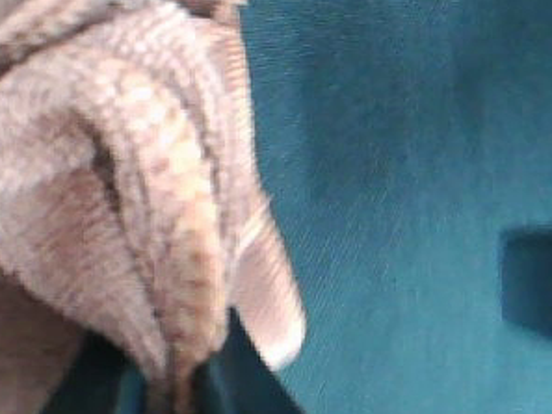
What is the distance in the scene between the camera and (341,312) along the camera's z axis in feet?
0.96

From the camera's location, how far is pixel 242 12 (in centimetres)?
26.2

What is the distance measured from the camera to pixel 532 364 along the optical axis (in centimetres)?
35.5

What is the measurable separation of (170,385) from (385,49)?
215mm

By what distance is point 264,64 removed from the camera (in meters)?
0.27

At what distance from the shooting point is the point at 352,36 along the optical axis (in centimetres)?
29.2

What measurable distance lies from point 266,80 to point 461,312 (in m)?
0.12

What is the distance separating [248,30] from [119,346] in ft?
0.57

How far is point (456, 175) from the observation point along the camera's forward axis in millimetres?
326

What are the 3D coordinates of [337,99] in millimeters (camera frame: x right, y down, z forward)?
(19, -34, 288)

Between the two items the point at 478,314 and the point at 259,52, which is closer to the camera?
the point at 259,52

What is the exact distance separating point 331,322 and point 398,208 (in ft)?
0.15

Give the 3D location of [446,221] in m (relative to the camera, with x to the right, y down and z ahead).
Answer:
(0.057, 0.005, 0.323)

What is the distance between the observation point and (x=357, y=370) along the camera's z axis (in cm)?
29.8

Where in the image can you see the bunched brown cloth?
(112,194)

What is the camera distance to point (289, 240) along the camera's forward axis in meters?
0.28

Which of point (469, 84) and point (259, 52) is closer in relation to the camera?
point (259, 52)
